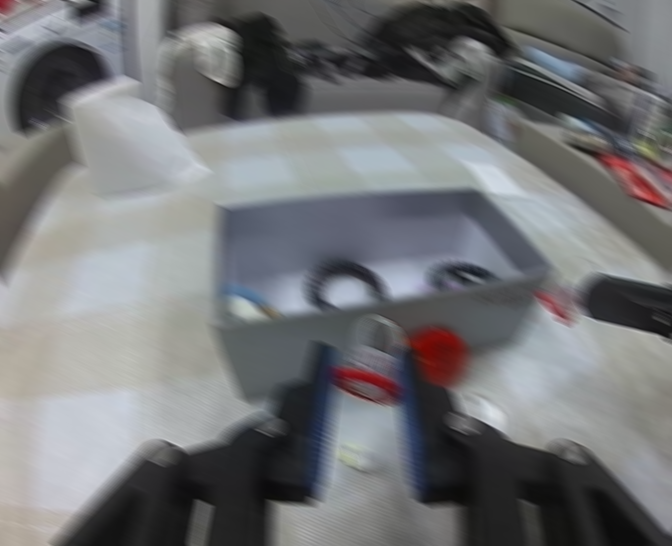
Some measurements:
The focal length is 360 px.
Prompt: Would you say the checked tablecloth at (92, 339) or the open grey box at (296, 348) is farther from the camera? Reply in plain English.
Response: The checked tablecloth.

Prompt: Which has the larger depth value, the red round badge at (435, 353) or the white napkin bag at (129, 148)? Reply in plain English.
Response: That would be the white napkin bag.

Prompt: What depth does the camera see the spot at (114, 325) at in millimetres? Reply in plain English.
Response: Estimated at 211 mm.

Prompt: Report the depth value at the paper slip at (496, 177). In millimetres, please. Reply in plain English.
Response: Close to 406 mm.

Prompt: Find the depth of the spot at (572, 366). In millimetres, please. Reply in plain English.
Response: Approximately 196 mm.

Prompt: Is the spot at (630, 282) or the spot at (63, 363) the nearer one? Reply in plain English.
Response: The spot at (630, 282) is the nearer one.

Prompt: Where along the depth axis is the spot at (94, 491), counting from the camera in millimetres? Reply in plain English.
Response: Depth: 126 mm.

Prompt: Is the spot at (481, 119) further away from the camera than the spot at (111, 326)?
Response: yes

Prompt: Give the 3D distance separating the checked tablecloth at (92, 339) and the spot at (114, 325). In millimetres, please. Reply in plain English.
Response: About 20 mm, straight-line.

